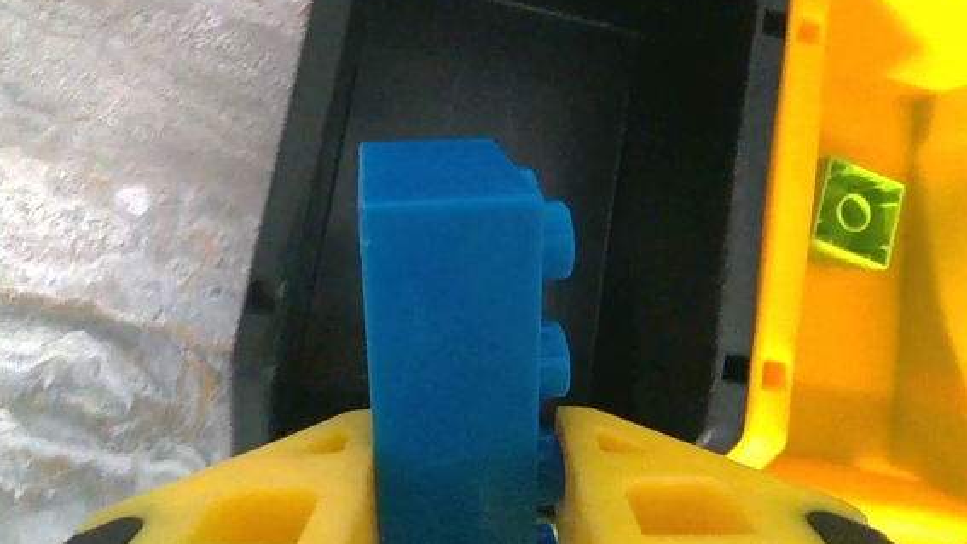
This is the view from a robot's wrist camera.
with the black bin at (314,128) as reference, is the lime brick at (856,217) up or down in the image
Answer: down
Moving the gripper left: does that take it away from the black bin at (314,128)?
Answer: nope
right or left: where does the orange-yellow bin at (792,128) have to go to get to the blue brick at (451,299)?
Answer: left
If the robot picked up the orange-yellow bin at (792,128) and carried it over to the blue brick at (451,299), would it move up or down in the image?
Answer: down
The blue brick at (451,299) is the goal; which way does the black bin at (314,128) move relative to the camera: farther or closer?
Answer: closer
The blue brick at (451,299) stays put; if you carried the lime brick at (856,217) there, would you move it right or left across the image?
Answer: left
